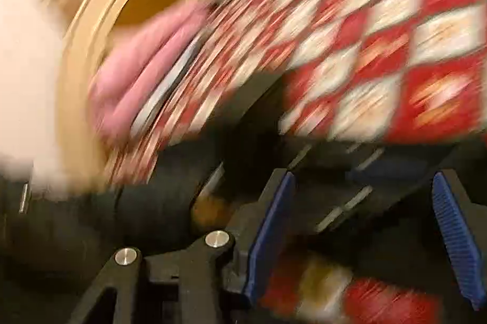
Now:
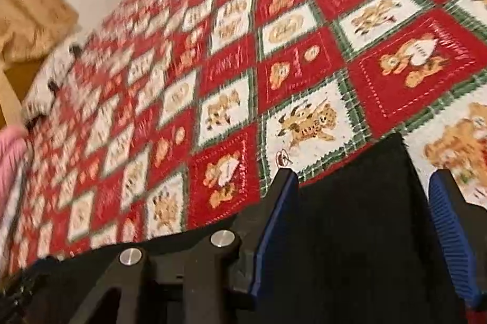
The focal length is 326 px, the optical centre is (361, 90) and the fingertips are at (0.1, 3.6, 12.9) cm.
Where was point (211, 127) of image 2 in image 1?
[430, 47]
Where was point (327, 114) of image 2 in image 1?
out of view
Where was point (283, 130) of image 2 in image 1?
out of view
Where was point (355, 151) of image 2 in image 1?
out of view
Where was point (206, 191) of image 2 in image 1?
[420, 104]
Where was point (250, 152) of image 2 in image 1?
[471, 82]
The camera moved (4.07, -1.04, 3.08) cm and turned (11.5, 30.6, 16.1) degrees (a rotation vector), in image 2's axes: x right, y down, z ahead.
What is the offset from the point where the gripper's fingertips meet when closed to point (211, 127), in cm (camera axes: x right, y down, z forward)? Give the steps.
Same point in image 1: (430, 47)
Lens distortion: too large to triangulate
Depth by eye ≈ 32.9 cm
Right of the camera ≈ -16.4 cm
Down from the camera ≈ 4.0 cm
Offset = (right, down, depth) − fingertips = (-16.4, 4.0, 32.9) − (0.1, 3.6, 12.9) = (-16.5, 0.4, 20.0) cm
Would closing now pinch that exact spot? no
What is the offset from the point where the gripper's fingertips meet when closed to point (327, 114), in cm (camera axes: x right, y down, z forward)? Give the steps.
Same point in image 1: out of view, so can't triangulate
Depth by eye ≈ 25.0 cm
Right of the camera = (x − centre x) × depth ÷ focal length = (327 − 361) × 25.0 ÷ 326 = -2.6 cm
Down from the camera = (y − centre y) × depth ÷ focal length = (114 − 90) × 25.0 ÷ 326 = 1.8 cm
Offset = (right, down, depth) − fingertips = (-2.6, 1.8, 25.0) − (0.1, 3.6, 12.9) = (-2.7, -1.8, 12.1) cm
Would closing now pinch that exact spot? no
